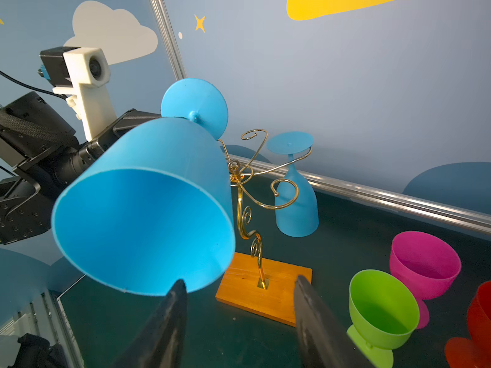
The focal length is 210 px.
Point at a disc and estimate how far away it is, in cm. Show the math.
Pixel: (194, 100)
Opposite edges: (166, 91), (228, 117)
Size in pixels = √((228 - 166)² + (117 - 91)²) = 67 px
Actual size ≈ 7.2 cm
Distance = focal length × actual size / size in pixels = 210 × 7.2 / 67 = 22.6 cm
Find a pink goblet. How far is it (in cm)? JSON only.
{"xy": [426, 265], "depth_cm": 37.6}
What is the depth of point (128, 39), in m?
0.712
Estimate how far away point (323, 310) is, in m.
0.073
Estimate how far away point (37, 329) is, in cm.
57.1
